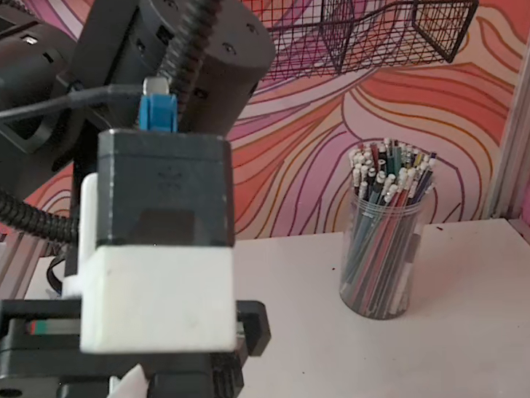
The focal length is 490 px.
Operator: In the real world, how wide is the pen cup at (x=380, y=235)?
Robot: roughly 76 mm
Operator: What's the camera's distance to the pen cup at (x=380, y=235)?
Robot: Somewhere near 539 mm.
